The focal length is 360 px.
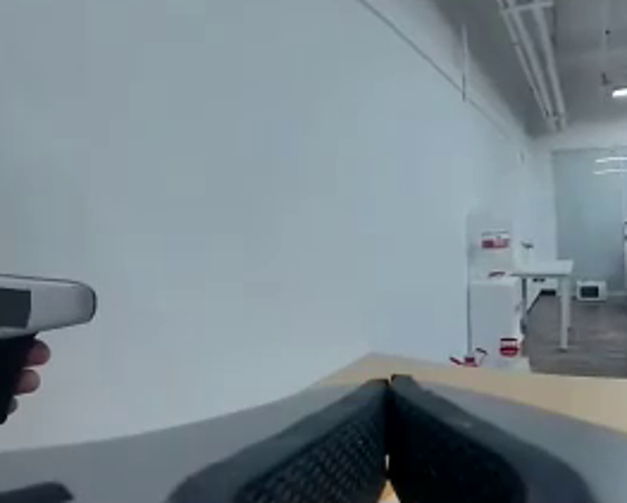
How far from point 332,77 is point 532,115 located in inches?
172.77

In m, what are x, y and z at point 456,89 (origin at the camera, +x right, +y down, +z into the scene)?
(0.862, -1.001, 1.946)

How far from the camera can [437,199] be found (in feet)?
5.598

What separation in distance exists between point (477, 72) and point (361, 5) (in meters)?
1.626

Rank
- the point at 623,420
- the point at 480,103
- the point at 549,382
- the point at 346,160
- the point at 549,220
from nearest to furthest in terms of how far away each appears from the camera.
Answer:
the point at 623,420 < the point at 549,382 < the point at 346,160 < the point at 480,103 < the point at 549,220

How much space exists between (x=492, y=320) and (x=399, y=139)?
1.288 meters

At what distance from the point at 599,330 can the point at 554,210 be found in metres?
1.847

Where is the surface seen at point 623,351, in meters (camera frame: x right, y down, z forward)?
(2.492, 0.941, 2.284)

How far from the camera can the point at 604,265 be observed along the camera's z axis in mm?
3717

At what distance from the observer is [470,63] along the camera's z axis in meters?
2.156

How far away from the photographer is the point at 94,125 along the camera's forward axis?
58.3cm

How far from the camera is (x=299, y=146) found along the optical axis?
0.977m

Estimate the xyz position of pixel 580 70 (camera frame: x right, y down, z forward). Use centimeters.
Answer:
(354.1, -241.1, 357.9)

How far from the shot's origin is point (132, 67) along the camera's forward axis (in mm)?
619

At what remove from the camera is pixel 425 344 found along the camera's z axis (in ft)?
5.331

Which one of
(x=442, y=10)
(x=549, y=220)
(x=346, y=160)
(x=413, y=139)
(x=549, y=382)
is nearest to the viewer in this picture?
(x=549, y=382)

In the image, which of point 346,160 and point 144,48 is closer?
point 144,48

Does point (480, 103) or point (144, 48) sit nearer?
point (144, 48)

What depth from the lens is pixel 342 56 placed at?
1.094m

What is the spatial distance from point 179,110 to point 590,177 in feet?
16.111

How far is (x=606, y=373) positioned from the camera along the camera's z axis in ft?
6.666

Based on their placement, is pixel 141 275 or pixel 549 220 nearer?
pixel 141 275

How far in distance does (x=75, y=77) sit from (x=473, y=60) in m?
2.545
